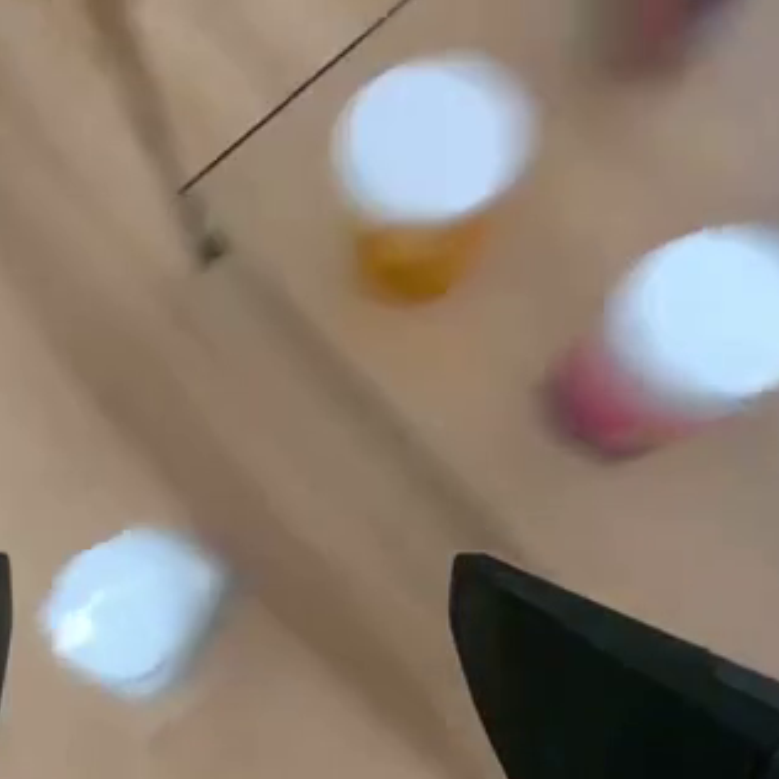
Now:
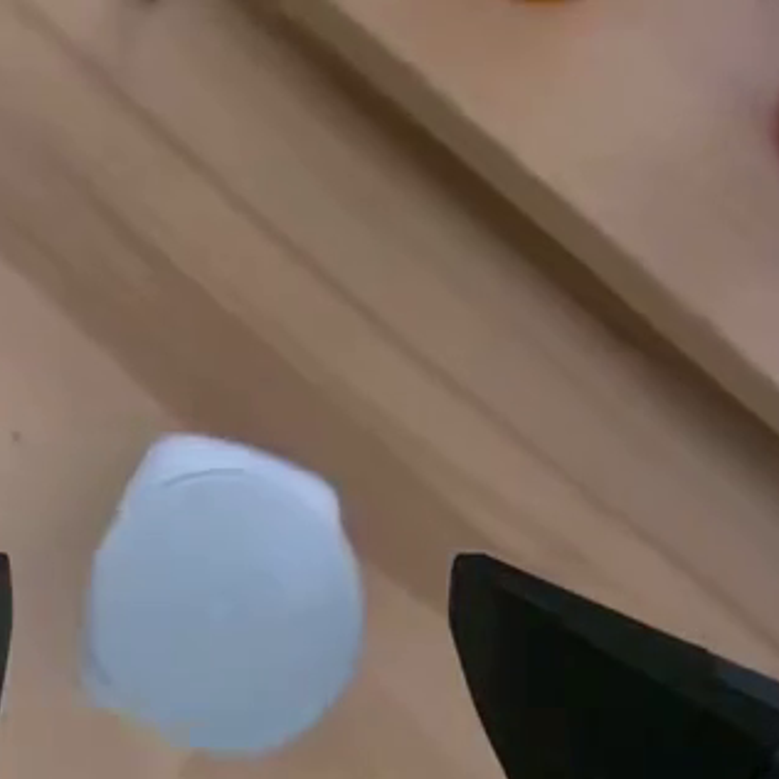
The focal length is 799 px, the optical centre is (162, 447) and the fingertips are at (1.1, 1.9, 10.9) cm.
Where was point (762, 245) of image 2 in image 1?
[535, 469]
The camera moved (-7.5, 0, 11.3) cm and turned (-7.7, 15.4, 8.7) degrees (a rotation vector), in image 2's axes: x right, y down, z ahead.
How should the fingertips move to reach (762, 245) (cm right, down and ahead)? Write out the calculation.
Same point in image 1: (535, 469)
Lens distortion: small
With the camera's turn undone = (535, 469) rotated by (7.7, -15.4, -8.7) degrees = (291, 326)
Parallax in x = 291 - 762 = -471 px
Pixels from centre = 291 - 162 = 129 px
Depth = (focal length * move right - pixels from centre * move ahead) / parallax = (799 * (-7.5) - 129 * 11.3) / (-471) = (-5992.5 - 1457.7) / (-471) = -7450.2 / (-471) = 15.8 cm
Right of the camera ≈ 12.1 cm
Down from the camera ≈ -4.1 cm
From the fingertips = (right, down, depth) - fingertips = (12.1, -4.1, 15.8) - (1.1, 1.9, 10.9) = (11.0, -6.0, 4.9) cm
Would the fingertips close on that exact spot? no
